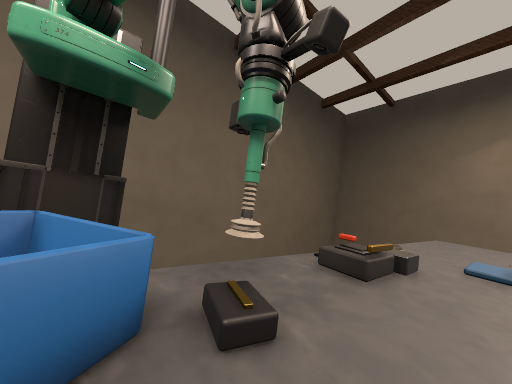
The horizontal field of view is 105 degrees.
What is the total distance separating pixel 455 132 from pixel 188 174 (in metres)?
3.96

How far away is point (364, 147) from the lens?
4027mm

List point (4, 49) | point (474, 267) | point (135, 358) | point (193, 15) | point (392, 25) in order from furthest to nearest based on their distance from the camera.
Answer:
point (193, 15)
point (392, 25)
point (4, 49)
point (474, 267)
point (135, 358)

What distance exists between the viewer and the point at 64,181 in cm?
55.1

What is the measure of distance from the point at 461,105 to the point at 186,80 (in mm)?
3991

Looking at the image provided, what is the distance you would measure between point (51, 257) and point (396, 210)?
166.90 inches

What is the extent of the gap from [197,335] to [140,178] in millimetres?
2187

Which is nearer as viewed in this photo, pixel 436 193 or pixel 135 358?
pixel 135 358

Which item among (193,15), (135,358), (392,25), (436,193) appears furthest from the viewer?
(436,193)

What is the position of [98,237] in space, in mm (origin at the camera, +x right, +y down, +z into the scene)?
(-160, 46, 198)

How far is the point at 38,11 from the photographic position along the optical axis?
15.20 inches

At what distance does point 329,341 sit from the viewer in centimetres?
20.1

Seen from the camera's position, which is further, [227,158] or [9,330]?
[227,158]

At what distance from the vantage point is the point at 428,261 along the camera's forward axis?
68.7 cm

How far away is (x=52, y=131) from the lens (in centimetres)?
53.4

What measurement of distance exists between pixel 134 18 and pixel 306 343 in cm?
286.3

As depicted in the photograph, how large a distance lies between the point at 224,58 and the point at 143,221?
88.82 inches

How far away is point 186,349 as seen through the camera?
0.549 feet

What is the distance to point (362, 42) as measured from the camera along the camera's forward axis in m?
2.28

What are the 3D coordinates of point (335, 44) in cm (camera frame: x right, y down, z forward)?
(6.4, -11.8, 15.7)

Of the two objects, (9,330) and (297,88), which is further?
(297,88)

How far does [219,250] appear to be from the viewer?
103.12 inches

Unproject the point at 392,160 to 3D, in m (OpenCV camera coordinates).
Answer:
(2.511, -0.580, 3.599)
